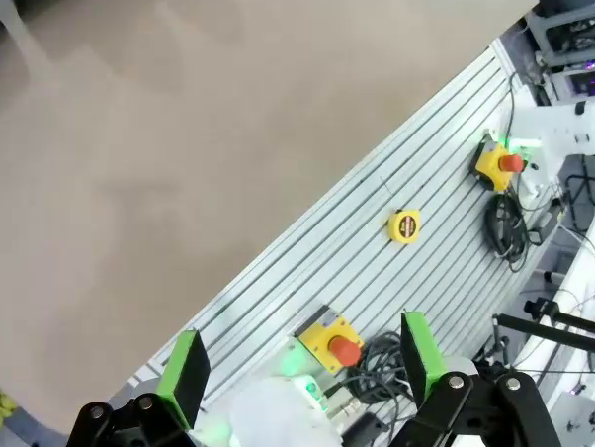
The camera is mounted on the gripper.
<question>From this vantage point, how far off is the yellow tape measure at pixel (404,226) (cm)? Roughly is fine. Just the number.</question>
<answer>61</answer>
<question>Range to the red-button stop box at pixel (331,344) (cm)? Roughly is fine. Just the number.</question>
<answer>52</answer>
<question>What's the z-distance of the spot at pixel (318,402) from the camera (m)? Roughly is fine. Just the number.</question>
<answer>0.52</answer>
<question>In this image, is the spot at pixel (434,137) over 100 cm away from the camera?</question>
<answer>No</answer>
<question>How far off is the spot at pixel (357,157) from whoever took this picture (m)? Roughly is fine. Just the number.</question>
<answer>0.43</answer>
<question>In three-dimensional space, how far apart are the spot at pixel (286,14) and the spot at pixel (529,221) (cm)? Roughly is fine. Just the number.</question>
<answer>76</answer>
